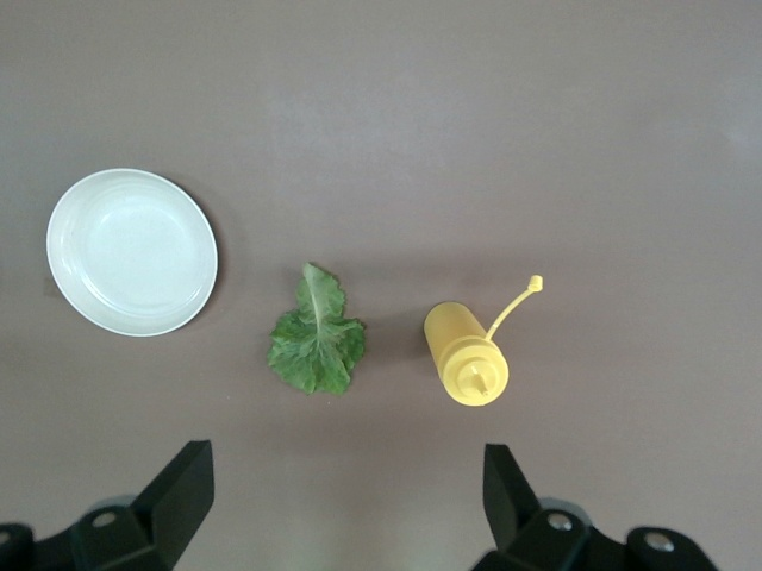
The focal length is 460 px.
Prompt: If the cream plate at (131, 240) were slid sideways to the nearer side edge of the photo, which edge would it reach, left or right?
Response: left

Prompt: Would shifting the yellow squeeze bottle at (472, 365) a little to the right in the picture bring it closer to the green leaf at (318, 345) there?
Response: no

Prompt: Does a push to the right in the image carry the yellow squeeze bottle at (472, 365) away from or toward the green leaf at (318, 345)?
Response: away from

